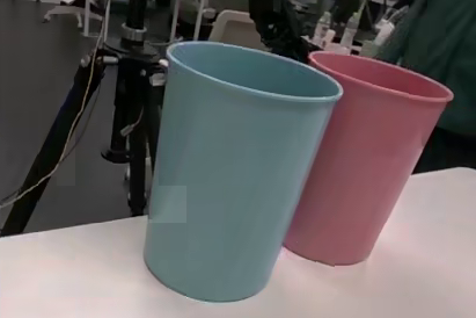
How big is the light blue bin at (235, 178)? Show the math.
Actual size ≈ 26.7 cm
Edge pixels: (169, 288), (263, 51)
Apparent size = sqrt((263 - 169)^2 + (288 - 51)^2) = 255 px
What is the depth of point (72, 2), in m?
5.49
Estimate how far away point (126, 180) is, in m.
2.47
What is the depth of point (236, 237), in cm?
42.4
